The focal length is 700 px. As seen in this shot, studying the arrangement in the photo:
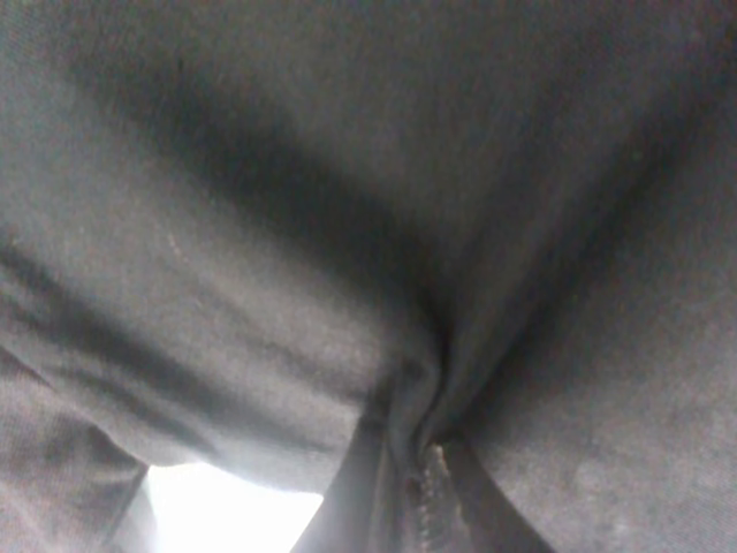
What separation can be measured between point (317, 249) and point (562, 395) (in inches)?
1.79

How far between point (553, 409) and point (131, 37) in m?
0.08

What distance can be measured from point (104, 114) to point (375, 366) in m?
0.06

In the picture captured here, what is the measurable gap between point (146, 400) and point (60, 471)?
28mm

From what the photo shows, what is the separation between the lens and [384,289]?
0.350 feet

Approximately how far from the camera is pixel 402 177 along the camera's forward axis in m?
0.10

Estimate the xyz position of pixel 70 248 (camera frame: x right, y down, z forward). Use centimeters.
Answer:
(-4.8, -0.4, 11.4)

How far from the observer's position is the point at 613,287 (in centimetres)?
10.6

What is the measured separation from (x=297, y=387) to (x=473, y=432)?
0.03 metres

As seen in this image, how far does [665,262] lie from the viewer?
0.10 metres

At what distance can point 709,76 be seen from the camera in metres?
0.10

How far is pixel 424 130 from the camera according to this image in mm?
101

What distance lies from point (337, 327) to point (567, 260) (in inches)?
1.42

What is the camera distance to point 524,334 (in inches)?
4.33

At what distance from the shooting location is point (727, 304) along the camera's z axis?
10.6cm

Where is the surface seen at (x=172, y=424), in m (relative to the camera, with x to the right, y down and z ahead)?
(-0.033, 0.026, 0.121)

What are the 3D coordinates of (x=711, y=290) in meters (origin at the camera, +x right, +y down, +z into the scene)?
(0.051, 0.003, 0.106)

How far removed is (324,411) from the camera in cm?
11.7
